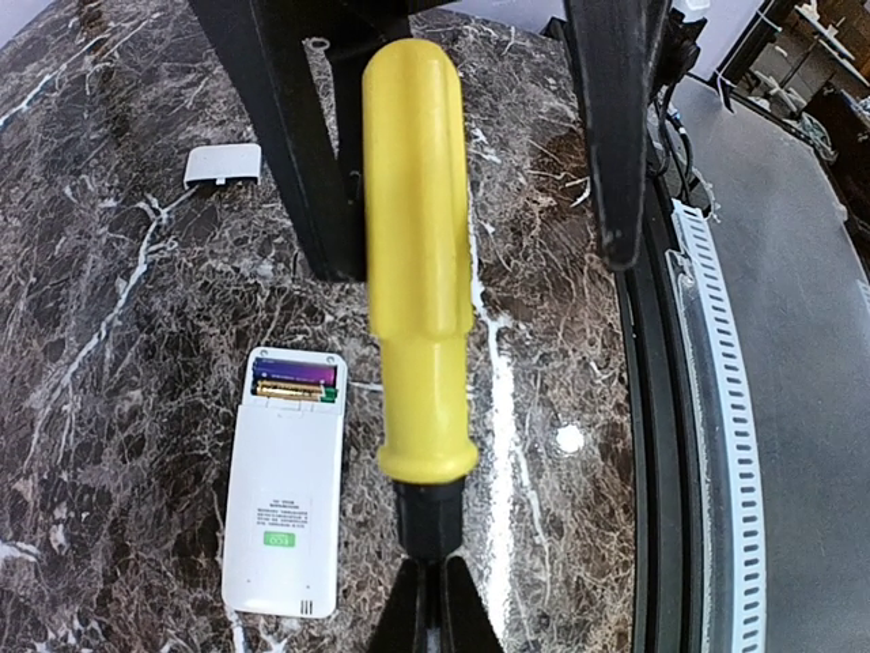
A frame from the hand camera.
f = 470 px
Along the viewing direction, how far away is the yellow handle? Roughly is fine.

7 centimetres

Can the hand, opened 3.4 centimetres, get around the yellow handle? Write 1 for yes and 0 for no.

1

